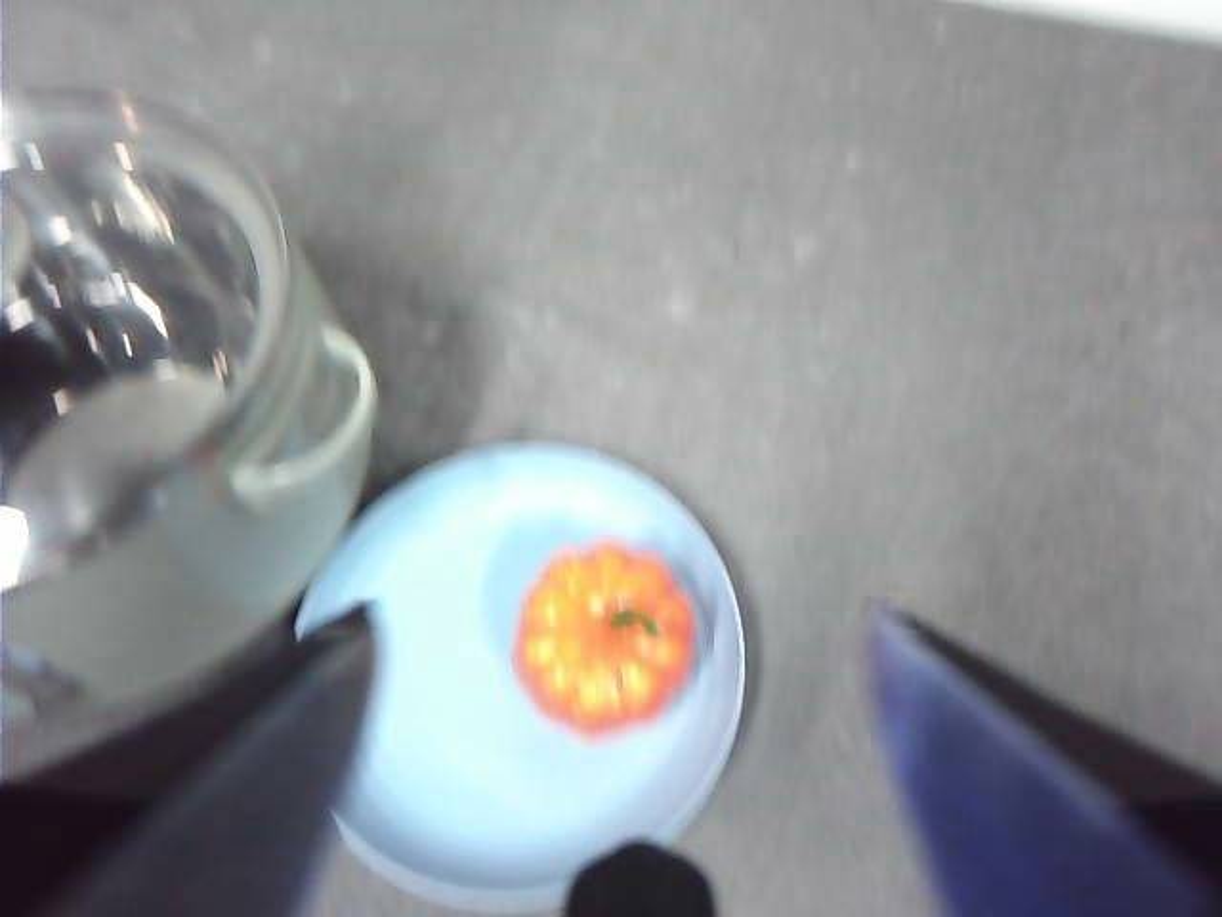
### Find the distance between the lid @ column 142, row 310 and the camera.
Roughly 43.7 centimetres from the viewpoint.

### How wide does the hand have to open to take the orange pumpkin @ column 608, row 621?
That'd be about 7.3 centimetres.

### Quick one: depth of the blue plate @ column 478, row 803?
Its depth is about 37.5 centimetres.

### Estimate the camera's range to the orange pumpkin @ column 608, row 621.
It's roughly 36.0 centimetres from the lens.

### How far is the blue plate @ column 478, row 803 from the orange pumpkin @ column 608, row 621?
Looks like 10.0 centimetres.

